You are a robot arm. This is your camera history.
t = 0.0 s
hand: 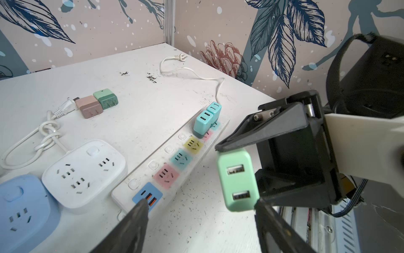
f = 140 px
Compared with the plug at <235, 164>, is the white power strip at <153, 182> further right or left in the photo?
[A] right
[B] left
B
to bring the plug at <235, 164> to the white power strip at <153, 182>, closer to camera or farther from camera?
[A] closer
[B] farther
B
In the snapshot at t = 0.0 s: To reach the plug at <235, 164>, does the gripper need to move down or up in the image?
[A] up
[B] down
A
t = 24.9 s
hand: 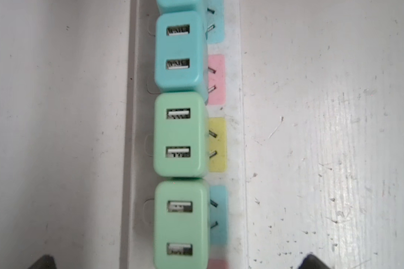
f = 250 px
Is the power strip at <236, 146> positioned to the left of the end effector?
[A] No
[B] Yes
A
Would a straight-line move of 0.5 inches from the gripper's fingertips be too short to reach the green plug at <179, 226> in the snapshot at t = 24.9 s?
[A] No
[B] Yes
B
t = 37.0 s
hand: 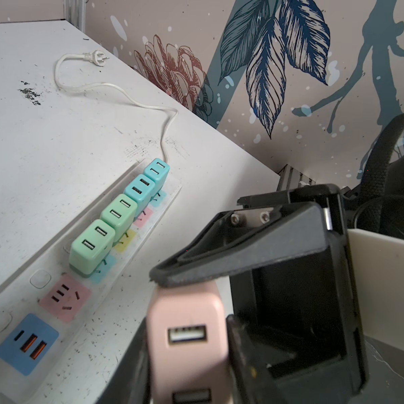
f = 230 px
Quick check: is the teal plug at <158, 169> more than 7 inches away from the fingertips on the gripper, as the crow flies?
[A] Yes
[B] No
A
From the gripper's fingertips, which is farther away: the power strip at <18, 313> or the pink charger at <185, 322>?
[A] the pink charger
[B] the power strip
B
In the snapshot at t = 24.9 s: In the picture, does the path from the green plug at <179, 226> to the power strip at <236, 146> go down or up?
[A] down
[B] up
B
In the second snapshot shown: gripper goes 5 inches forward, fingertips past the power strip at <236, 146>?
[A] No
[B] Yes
B
